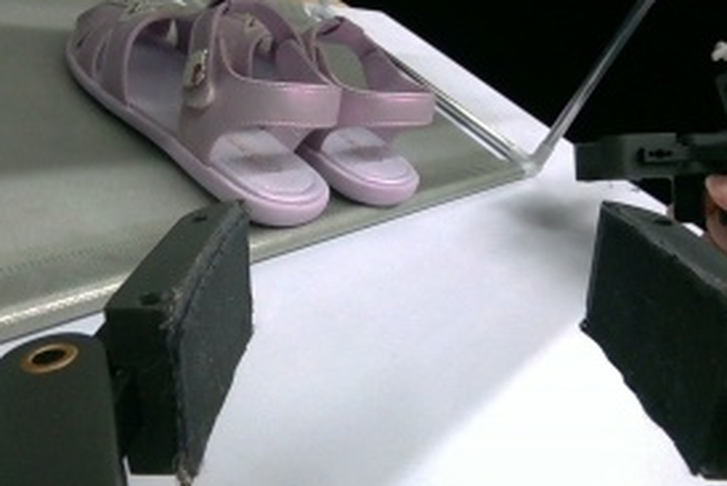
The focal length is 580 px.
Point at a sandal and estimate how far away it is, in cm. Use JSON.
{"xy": [200, 102], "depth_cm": 23.1}
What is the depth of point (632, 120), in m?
1.253
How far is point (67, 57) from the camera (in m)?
0.283
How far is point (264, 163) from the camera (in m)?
0.254
